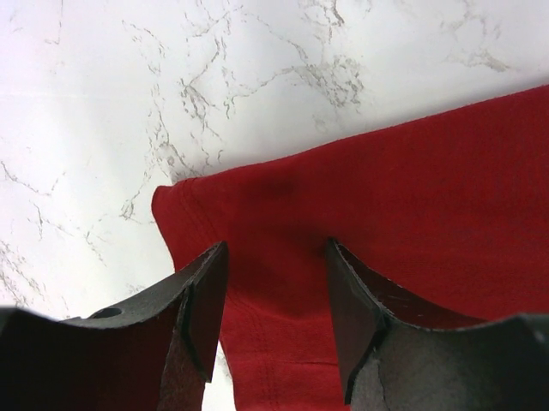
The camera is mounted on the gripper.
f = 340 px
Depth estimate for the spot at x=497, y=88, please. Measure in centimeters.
11.8 cm
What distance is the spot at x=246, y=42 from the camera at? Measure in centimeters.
14.1 cm
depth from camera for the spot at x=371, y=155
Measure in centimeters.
13.5 cm
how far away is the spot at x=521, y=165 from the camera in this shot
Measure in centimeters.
11.8 cm
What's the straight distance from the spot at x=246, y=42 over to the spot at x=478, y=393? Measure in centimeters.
14.1 cm
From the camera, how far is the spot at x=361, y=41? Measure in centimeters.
12.7 cm
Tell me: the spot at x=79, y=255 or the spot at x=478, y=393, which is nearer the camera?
the spot at x=478, y=393
